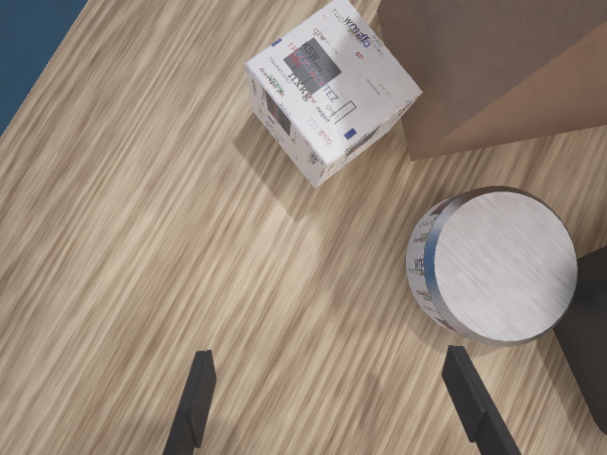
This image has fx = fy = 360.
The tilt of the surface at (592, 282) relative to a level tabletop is 90°.
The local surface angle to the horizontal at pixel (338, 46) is 0°.
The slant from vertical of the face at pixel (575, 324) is 0°.
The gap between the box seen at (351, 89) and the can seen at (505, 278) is 5.3 cm.
